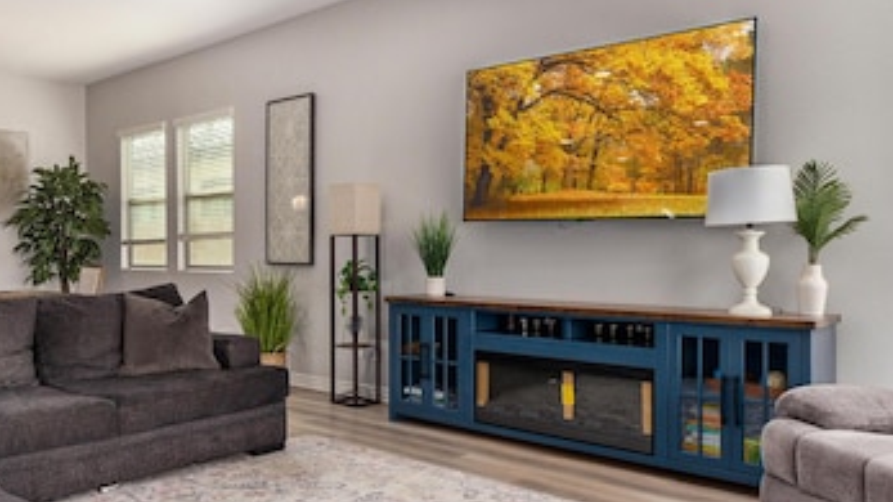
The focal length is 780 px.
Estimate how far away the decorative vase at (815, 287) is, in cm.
333.3
